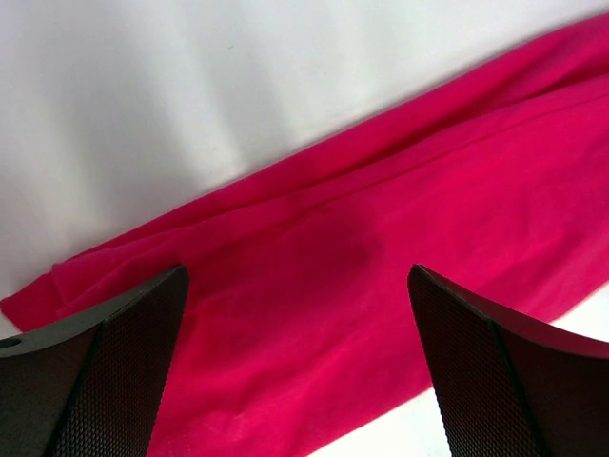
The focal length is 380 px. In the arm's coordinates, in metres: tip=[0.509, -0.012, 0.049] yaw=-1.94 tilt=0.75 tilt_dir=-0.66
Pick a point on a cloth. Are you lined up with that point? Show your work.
Cloth: pixel (477, 181)
Going straight down, the gripper lands at: (287, 265)
Gap right in the picture: about 0.094 m
Gap up in the picture: about 0.037 m
Picture right, in the arm's axes = (cos(yaw), sin(yaw)) = (cos(-1.94), sin(-1.94)) = (-0.361, -0.933)
Picture up, in the arm's axes = (-sin(yaw), cos(yaw)) = (0.933, -0.361)
Move = gap right * picture right + gap up * picture up = 0.094 * (-0.361, -0.933) + 0.037 * (0.933, -0.361) = (0.001, -0.101) m
Goal = tip + move = (0.509, -0.012) + (0.001, -0.101) = (0.510, -0.113) m
Distance to move = sqrt(0.001^2 + (-0.101)^2) = 0.101 m
Lined up (within 0.02 m)? 0.101 >= 0.02, so no
